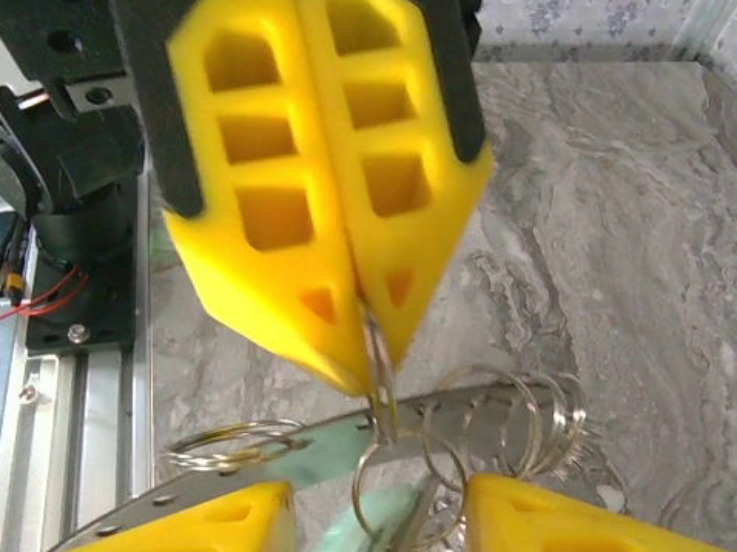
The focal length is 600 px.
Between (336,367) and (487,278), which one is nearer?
(336,367)

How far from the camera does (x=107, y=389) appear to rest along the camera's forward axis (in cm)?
40.6

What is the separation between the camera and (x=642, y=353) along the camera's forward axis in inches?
18.84

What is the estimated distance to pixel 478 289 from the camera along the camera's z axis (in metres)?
0.50

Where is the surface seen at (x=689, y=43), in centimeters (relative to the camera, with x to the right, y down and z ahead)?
(45.5, -32.8, 84.1)

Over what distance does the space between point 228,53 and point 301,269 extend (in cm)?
3.5

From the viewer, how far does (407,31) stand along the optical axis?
93mm

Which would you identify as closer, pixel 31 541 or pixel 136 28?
pixel 136 28

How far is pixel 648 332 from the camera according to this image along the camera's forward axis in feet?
1.62

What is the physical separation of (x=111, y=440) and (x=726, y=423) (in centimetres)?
43.8

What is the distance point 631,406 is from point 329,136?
0.43 meters

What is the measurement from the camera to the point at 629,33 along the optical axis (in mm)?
820

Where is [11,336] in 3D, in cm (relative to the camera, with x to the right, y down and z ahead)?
(-25.0, 4.3, 42.1)

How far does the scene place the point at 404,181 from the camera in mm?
97

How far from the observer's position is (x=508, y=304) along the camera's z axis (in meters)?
0.49
